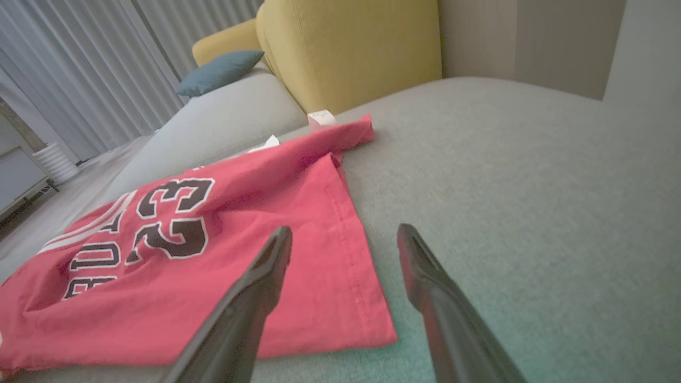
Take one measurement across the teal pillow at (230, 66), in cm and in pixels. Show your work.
True span ≈ 60.5 cm
Opposite edges: (177, 89), (263, 53)
Span in pixels = √((263 − 177)² + (89 − 53)²) = 93 px
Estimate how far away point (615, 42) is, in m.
0.479
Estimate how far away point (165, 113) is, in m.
3.262
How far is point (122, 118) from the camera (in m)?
3.162
